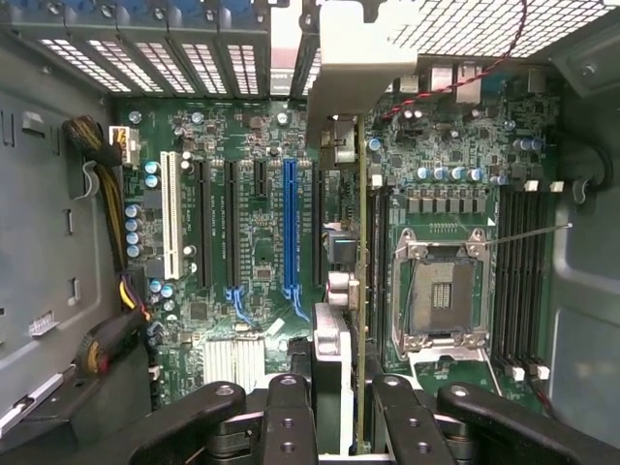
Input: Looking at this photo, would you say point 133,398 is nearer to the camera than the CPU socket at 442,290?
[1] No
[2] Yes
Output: [2]
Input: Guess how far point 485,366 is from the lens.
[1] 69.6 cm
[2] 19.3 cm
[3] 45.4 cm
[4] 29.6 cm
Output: [4]
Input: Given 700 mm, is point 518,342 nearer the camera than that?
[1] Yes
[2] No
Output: [1]
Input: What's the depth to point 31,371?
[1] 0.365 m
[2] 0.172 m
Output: [2]
